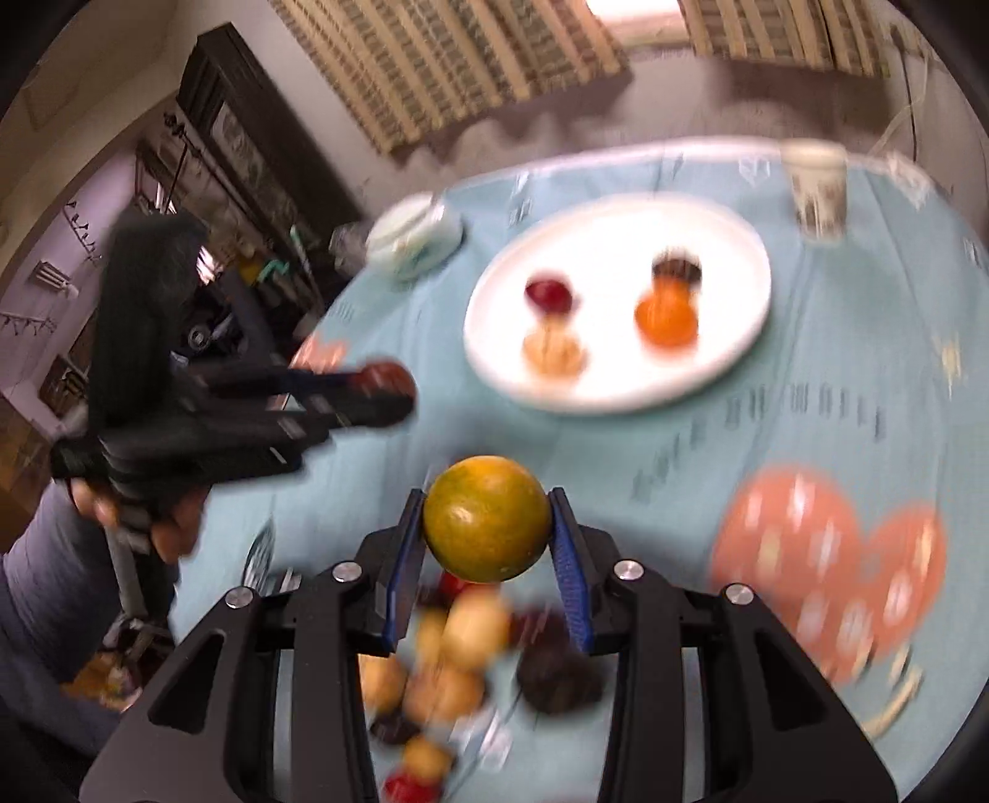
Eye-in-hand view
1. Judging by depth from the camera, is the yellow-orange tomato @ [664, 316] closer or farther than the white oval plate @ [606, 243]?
Closer.
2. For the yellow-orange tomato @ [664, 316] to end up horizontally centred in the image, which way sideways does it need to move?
Left.
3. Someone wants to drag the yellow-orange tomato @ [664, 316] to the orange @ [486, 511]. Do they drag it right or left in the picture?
Left.
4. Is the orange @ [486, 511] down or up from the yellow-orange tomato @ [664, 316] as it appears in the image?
Down.
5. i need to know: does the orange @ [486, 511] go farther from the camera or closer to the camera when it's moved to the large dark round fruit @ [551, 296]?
Farther.
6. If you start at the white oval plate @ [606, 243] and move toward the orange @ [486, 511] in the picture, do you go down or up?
Down.
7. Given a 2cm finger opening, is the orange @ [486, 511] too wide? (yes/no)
Yes.
